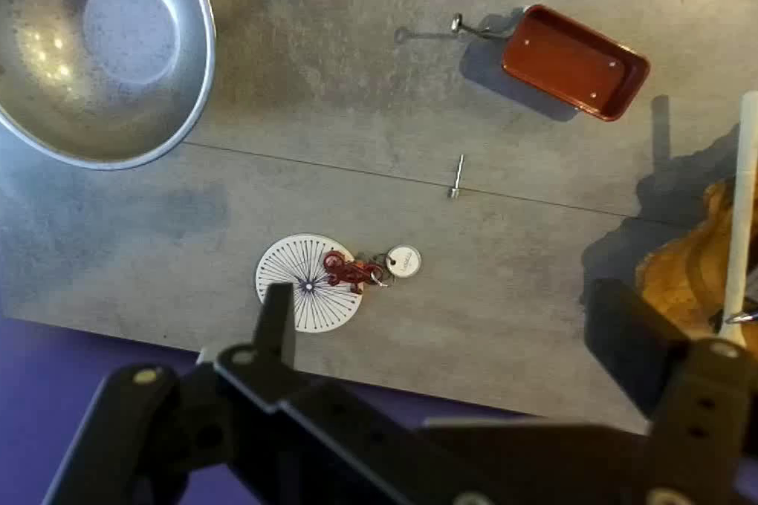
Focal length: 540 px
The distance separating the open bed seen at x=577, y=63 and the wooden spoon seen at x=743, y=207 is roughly 0.154 meters.
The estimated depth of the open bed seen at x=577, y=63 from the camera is 0.408 meters.
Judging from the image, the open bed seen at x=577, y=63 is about 0.099 meters long.
